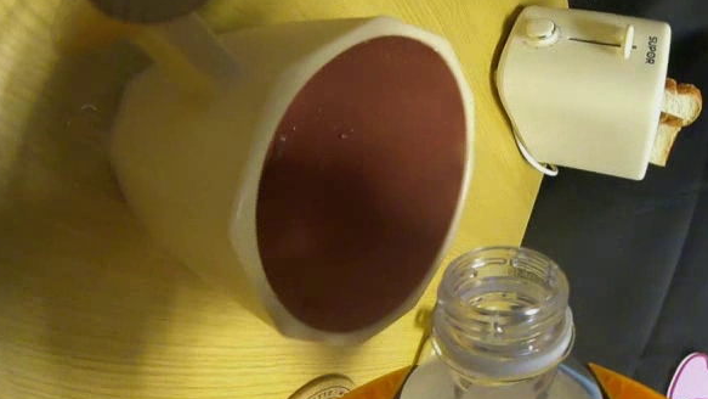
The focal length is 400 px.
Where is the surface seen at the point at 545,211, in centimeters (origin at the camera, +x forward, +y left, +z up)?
(56.4, -29.5, -2.1)

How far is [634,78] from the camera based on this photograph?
247mm

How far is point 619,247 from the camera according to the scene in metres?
0.480

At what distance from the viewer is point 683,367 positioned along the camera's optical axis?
367mm

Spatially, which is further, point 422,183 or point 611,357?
point 611,357

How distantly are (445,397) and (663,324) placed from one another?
523mm

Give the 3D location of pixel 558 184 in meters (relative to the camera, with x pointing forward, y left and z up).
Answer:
(0.566, -0.318, 0.029)

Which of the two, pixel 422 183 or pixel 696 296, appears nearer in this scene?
pixel 422 183

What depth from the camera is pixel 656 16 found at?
0.578 m

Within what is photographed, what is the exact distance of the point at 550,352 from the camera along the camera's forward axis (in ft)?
0.261

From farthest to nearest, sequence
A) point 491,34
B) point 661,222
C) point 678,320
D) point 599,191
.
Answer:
point 599,191 > point 661,222 > point 678,320 > point 491,34

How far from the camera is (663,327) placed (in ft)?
1.329

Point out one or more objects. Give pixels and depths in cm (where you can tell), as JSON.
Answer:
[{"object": "uncapped bottle", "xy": [500, 383], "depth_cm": 8.6}, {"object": "cup", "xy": [293, 173]}]

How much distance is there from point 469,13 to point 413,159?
258 millimetres

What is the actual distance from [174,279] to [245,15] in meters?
0.133

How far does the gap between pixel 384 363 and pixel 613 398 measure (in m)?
0.237

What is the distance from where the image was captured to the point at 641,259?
1.492ft

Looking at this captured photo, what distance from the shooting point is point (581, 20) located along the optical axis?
0.295m
